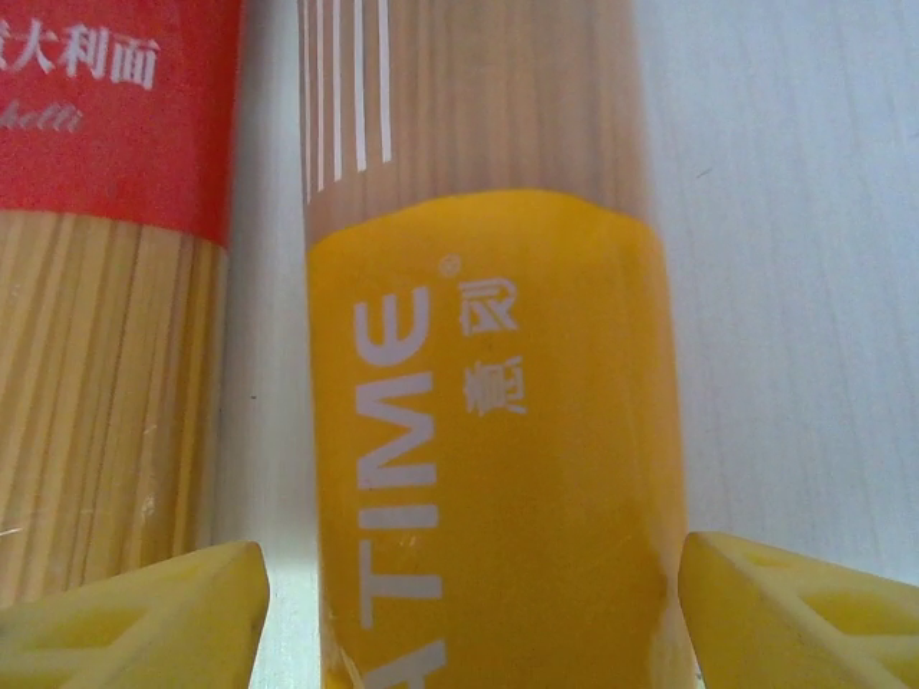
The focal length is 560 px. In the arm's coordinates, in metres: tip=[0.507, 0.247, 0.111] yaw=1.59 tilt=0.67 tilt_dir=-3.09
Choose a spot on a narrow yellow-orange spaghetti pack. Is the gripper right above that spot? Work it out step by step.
Narrow yellow-orange spaghetti pack: pixel (488, 431)
Spot straight below the gripper: (474, 564)
Offset right in the picture: about 0.002 m
Offset up in the picture: about 0.021 m
Picture right, in the arm's axes = (cos(yaw), sin(yaw)) = (cos(1.59), sin(1.59)) = (-0.019, 1.000)
Picture up, in the arm's axes = (-sin(yaw), cos(yaw)) = (-1.000, -0.019)
Move = offset right * picture right + offset up * picture up = 0.002 * (-0.019, 1.000) + 0.021 * (-1.000, -0.019) = (-0.021, 0.002) m
Goal = tip + move = (0.507, 0.247) + (-0.021, 0.002) = (0.486, 0.249) m
Length of the move = sqrt((-0.021)^2 + 0.002^2) = 0.021 m
Lined up (within 0.02 m)? 0.021 >= 0.02, so no
